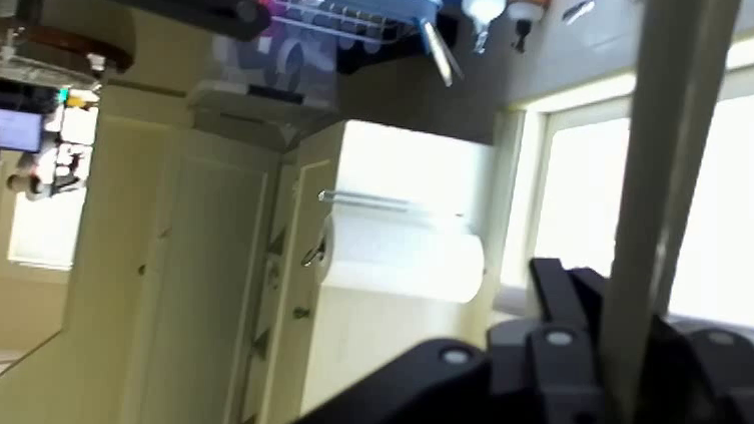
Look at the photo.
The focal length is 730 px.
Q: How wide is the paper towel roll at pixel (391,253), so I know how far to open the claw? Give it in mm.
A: 145
